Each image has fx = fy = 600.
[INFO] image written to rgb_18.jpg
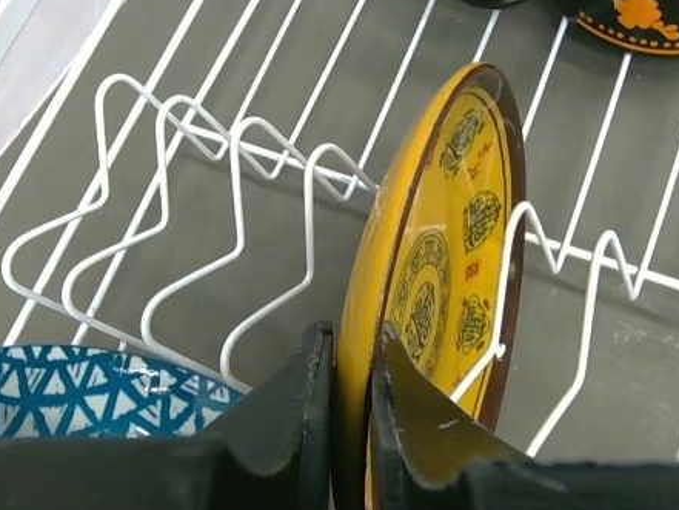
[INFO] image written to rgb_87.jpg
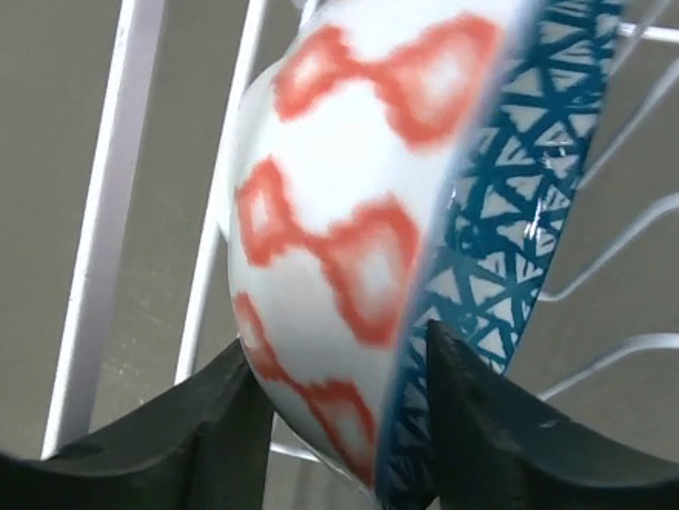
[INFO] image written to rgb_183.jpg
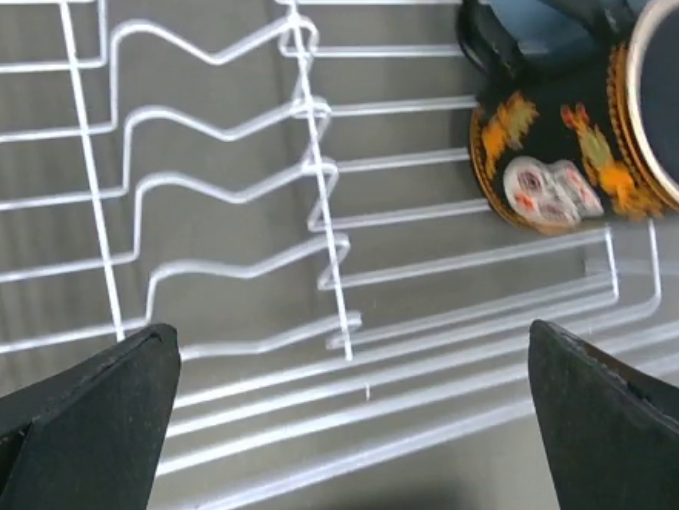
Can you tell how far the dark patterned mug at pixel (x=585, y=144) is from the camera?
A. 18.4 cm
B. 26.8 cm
B.
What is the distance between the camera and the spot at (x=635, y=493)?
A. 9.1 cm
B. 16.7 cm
A.
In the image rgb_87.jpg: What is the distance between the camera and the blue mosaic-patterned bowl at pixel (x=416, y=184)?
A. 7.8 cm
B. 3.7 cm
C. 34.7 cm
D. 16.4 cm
A.
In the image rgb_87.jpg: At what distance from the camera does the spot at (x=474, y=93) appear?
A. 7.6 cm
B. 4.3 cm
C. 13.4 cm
A.
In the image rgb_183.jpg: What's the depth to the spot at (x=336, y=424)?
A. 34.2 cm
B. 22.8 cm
A.
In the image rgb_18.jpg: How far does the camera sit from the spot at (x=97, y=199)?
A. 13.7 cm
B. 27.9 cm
B.
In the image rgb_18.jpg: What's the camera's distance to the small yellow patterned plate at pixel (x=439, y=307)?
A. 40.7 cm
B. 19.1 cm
B.
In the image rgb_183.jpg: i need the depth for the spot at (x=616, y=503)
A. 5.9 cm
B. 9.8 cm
B.
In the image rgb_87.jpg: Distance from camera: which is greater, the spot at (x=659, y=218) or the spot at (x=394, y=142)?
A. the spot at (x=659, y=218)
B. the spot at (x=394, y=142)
A.
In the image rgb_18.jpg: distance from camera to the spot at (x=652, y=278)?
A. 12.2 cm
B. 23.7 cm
B.
